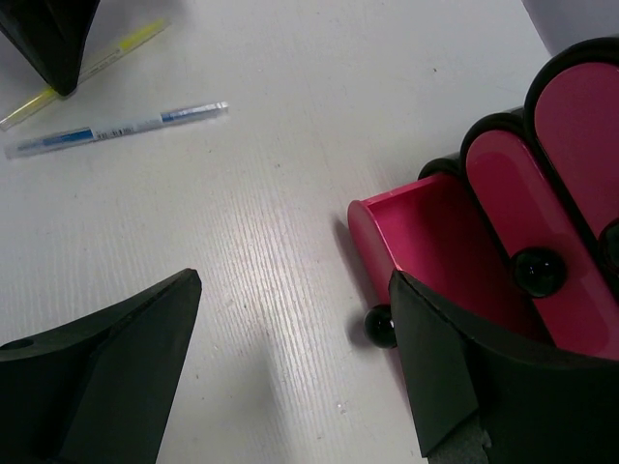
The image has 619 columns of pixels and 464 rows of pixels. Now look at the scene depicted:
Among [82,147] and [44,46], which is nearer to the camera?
[44,46]

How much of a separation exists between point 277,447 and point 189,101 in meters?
0.259

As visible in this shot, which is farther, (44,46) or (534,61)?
(534,61)

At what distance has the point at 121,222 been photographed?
0.258 meters

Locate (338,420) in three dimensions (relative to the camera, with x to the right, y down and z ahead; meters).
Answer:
(0.020, 0.125, 0.258)

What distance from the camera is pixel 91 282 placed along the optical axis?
242 mm

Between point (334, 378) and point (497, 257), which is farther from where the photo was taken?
point (497, 257)

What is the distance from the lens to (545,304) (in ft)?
0.770

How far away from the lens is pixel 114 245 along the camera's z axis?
25.2cm

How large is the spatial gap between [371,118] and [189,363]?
25.0 cm

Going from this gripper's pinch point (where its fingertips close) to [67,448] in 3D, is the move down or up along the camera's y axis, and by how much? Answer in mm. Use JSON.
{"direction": "down", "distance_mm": 24}

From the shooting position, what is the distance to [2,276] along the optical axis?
0.230 meters

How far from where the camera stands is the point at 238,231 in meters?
0.277

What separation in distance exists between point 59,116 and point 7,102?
3.3cm

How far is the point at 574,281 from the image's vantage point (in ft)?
0.700

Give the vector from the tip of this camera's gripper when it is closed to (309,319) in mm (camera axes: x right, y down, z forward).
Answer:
(6, 42, 123)

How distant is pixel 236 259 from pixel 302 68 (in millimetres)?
184

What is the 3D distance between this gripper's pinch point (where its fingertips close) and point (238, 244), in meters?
0.134

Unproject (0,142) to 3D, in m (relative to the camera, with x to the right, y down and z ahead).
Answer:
(-0.208, -0.064, 0.252)

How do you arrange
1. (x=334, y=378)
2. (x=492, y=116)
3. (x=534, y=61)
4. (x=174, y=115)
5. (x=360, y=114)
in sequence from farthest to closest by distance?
(x=534, y=61) → (x=360, y=114) → (x=174, y=115) → (x=334, y=378) → (x=492, y=116)

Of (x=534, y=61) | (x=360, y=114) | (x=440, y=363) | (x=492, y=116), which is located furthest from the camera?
(x=534, y=61)

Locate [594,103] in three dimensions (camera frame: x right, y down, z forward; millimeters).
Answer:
(134, -63, 176)

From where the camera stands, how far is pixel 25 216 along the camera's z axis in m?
0.243

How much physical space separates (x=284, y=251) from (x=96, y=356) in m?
0.206

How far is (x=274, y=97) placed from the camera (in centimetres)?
31.9

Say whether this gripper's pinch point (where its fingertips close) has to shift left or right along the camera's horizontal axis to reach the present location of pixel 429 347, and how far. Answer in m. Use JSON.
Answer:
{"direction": "right", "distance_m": 0.039}

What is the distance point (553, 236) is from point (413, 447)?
0.171 m
